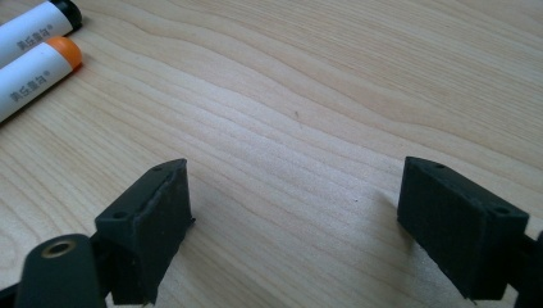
From where the picture was taken, the orange-capped marker @ (39, 71) is about 123 millimetres away.
The distance from the camera to the black-capped marker @ (39, 22) exceeds that to the spot at pixel (348, 290) by 46 millimetres.
From the lens, the spot at pixel (529, 41) is about 148 millimetres away.
From the lens, the spot at pixel (89, 132) is about 120 millimetres away.
Seen from the camera, the spot at pixel (286, 54) lies at a depth of 143 millimetres.
The distance from the camera to the spot at pixel (364, 122) is 122 millimetres.
The spot at pixel (482, 17) has a depth from the camera of 159 millimetres.
